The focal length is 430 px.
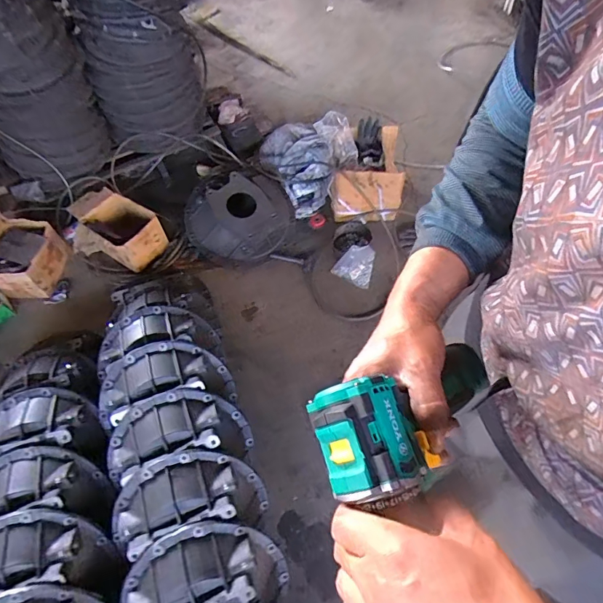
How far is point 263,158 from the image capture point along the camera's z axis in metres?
1.870

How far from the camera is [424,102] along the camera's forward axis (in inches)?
83.03

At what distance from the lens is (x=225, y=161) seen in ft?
6.082

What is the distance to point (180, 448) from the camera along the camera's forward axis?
1.072 meters

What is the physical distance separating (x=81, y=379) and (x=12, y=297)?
0.582 m

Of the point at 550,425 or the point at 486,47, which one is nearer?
the point at 550,425

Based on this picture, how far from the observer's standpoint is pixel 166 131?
1.866 meters

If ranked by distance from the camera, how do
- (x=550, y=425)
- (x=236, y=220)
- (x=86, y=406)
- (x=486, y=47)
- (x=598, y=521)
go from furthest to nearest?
(x=486, y=47)
(x=236, y=220)
(x=86, y=406)
(x=598, y=521)
(x=550, y=425)

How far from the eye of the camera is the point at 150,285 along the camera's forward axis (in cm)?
150.4

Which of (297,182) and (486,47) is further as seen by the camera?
(486,47)

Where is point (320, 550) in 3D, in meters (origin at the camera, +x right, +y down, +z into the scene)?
(0.051, 0.675, 1.165)

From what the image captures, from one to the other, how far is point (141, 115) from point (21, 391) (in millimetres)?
1196

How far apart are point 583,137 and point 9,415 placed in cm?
140.0

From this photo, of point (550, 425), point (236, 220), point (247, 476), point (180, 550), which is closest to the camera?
point (550, 425)

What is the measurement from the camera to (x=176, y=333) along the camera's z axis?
127.7cm

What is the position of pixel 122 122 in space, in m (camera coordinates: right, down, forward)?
(-0.742, -0.742, 1.767)

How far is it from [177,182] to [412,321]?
6.133 ft

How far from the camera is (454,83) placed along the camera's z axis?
7.100 feet

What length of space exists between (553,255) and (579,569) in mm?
412

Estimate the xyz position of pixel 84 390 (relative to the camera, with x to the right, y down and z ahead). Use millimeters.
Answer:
(-638, 261, 1249)

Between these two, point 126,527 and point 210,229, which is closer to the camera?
point 126,527

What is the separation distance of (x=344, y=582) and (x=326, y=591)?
3.342 ft

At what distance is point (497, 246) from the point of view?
39.3 cm
